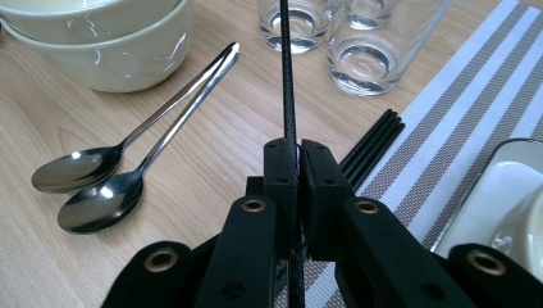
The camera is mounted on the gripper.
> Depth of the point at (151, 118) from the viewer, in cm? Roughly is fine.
21
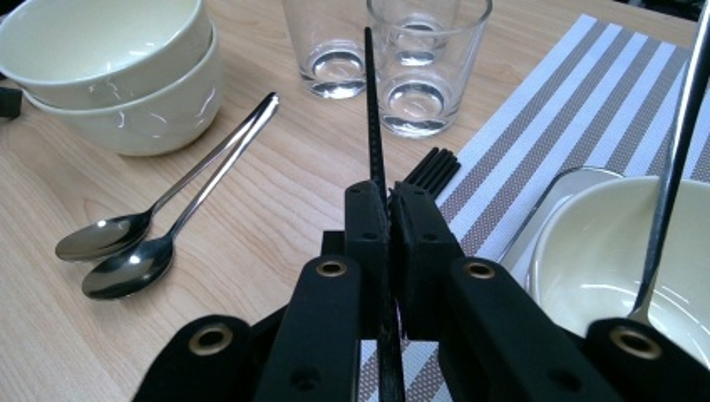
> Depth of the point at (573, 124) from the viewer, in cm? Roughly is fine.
27
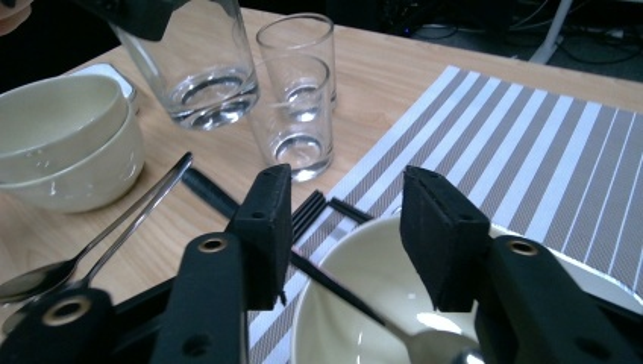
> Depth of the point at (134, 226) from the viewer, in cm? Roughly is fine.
28
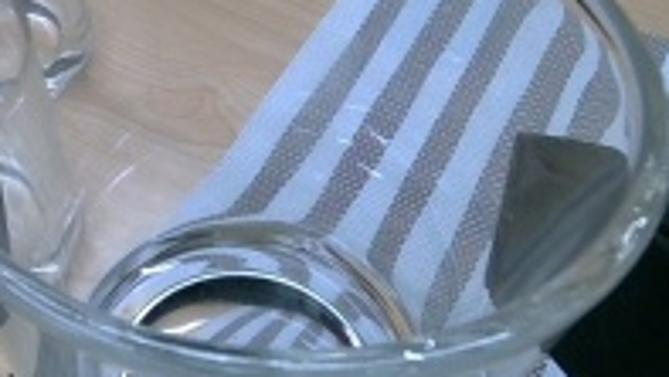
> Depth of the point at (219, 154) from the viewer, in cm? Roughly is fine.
12
